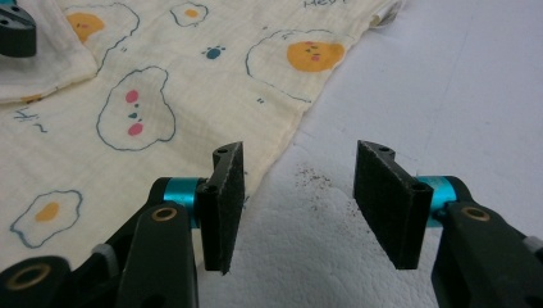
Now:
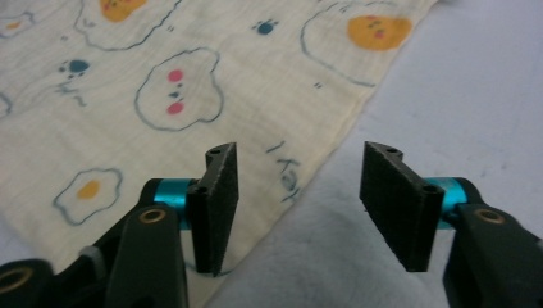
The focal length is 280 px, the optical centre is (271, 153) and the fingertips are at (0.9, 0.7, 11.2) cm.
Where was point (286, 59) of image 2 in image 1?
[231, 77]
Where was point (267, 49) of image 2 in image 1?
[214, 70]
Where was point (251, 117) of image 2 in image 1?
[200, 131]
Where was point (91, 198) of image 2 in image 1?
[50, 220]
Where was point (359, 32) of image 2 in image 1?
[297, 56]
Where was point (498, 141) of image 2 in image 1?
[414, 152]
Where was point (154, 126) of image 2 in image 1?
[115, 147]
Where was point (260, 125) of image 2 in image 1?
[209, 138]
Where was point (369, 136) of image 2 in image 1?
[303, 150]
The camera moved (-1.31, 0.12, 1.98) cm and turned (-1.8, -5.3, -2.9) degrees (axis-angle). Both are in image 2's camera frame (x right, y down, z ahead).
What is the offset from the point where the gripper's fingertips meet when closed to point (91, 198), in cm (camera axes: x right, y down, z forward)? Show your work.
In image 1: (50, 220)
Lens distortion: small
Corrected for the turn = (50, 220) rotated by (1.8, 5.3, 2.9) degrees = (88, 197)
Parallax in x = 88 − 91 = -3 px, too small to triangulate
Depth ≈ 12.3 cm
Right of the camera = (x − centre x) × depth / focal length = (91 − 271) × 12.3 / 280 = -7.9 cm
Down from the camera = (y − centre y) × depth / focal length = (198 − 153) × 12.3 / 280 = 2.0 cm
Offset = (right, down, depth) − fingertips = (-7.9, 2.0, 12.3) − (0.9, 0.7, 11.2) = (-8.8, 1.3, 1.1) cm
Would closing now pinch that exact spot? no
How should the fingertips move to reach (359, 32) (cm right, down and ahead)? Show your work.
In image 1: (297, 56)
Lens distortion: small
Corrected for the turn = (297, 56) rotated by (1.8, 5.3, 2.9) degrees = (329, 47)
Parallax in x = 329 − 359 = -30 px
Pixels from centre = 329 − 271 = 58 px
Depth = (focal length × move right − pixels from centre × move ahead) / parallax = (280 × (-1.31) − 58 × 1.98) / (-30) = (-366.8 − 114.84) / (-30) = -481.64 / (-30) = 16.1 cm
Right of the camera = (x − centre x) × depth / focal length = (359 − 271) × 16.1 / 280 = 5.1 cm
Down from the camera = (y − centre y) × depth / focal length = (32 − 153) × 16.1 / 280 = -7.0 cm
Offset = (right, down, depth) − fingertips = (5.1, -7.0, 16.1) − (0.9, 0.7, 11.2) = (4.2, -7.7, 4.9) cm
Would closing now pinch that exact spot? no
